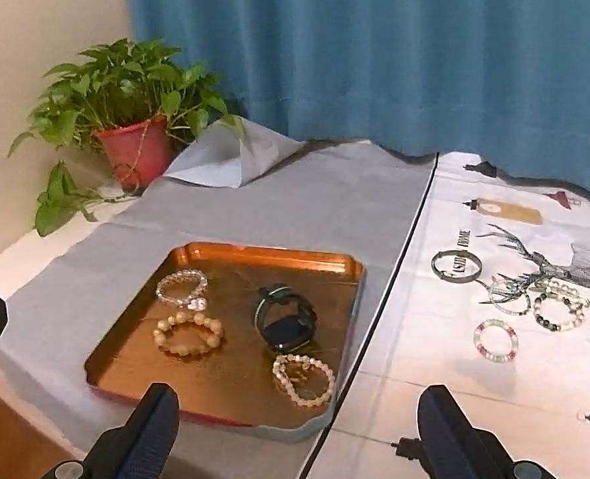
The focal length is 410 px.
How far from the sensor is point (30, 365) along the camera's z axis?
0.38 meters

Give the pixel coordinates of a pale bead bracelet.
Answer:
(303, 379)

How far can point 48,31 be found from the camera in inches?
24.99

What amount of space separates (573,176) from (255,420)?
661 millimetres

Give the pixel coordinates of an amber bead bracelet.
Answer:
(189, 336)

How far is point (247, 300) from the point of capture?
0.45 meters

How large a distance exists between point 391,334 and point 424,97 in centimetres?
48.1

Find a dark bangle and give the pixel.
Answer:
(458, 266)

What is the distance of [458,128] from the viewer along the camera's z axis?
28.64 inches

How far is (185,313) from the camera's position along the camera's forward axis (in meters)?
0.43

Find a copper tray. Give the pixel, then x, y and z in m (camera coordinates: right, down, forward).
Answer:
(123, 361), at (-0.179, 0.123, 0.384)

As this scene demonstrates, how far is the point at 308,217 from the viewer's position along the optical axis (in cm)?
61.3

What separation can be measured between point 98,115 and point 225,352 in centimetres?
54.4

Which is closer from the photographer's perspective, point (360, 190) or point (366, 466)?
point (366, 466)

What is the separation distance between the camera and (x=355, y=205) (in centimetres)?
63.4

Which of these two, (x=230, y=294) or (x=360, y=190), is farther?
(x=360, y=190)

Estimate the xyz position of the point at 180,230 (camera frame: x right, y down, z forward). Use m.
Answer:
(-0.177, -0.016, 0.616)

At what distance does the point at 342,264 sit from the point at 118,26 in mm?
772

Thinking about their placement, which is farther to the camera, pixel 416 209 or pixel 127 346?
pixel 416 209

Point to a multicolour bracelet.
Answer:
(496,341)

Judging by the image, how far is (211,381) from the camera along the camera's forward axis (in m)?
0.35

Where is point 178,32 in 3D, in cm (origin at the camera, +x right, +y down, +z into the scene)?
(-25.4, -46.4, 79.7)

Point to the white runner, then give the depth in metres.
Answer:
(428, 361), 0.353 metres
